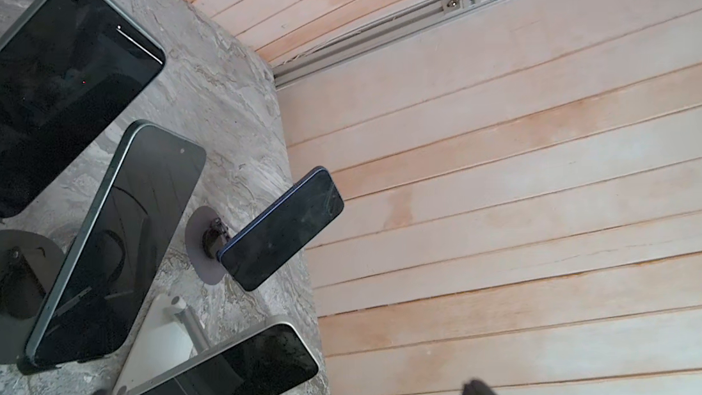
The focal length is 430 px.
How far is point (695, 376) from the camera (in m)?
0.593
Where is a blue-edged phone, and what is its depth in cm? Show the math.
Pixel: (307, 207)
Opposite edges: (230, 274), (335, 186)
Size in pixels = √((335 - 230)² + (274 - 186)²) = 137 px
Real size ≈ 14.5 cm
Distance = focal length × real size / size in pixels = 430 × 14.5 / 137 = 45.5 cm
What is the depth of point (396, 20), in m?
0.785
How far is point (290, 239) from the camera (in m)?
0.480
